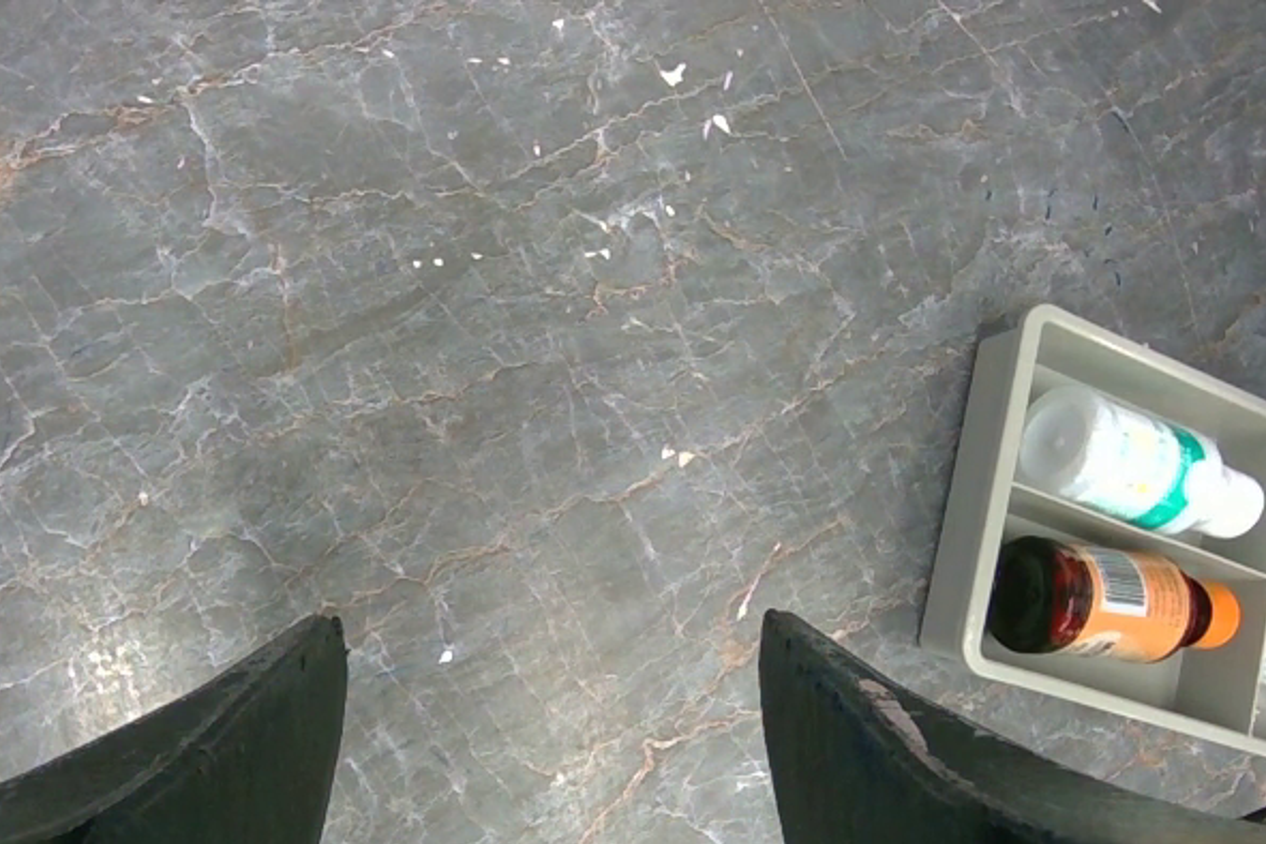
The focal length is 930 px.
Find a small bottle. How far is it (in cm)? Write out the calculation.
Location: (1091, 600)
Endpoints: (1108, 656), (1123, 552)
Size in the image = sqrt((1123 - 1108)**2 + (656 - 552)**2) = 105 px
True size ~ 3.9 cm
Distance from the camera = focal length * true size / size in the image = 930 * 3.9 / 105 = 34.5 cm
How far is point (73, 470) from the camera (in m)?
0.276
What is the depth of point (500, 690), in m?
0.313
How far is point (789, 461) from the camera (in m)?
0.351
